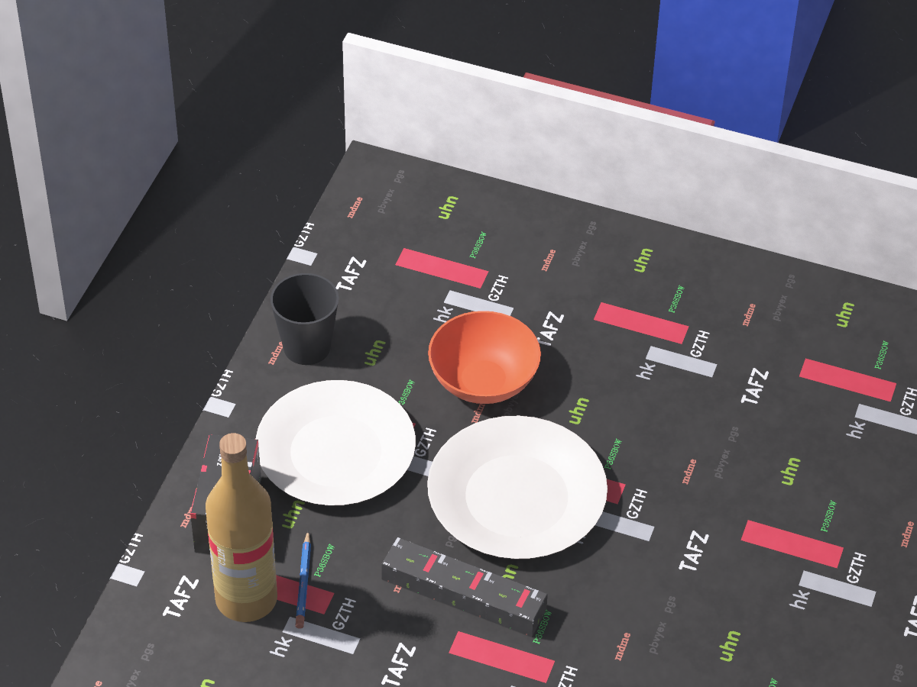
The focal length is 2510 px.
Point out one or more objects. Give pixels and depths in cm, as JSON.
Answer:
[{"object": "bottle", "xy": [241, 537], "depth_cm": 291.8}, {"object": "plate", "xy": [517, 487], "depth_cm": 318.3}]

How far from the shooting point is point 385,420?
324.1 centimetres

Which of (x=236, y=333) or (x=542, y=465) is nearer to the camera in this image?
(x=542, y=465)

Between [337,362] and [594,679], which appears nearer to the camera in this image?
[594,679]

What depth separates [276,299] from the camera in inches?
129.12

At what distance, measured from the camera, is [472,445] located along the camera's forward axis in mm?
3213

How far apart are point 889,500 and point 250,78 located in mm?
2170

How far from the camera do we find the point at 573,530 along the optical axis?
10.250 feet

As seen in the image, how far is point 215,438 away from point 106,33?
1.440 metres

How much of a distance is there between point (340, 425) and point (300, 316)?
17.8cm

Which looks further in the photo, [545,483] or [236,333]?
[236,333]

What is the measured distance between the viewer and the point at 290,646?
119.14 inches

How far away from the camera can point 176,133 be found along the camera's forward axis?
4.844m

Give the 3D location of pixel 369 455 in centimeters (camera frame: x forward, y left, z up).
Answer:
(321.4, 11.4, -14.3)

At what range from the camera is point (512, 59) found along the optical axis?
5033mm

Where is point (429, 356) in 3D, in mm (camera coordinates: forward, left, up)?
(3259, 37, -16)

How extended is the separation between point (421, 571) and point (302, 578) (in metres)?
0.147

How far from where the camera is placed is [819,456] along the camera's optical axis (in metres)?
3.227
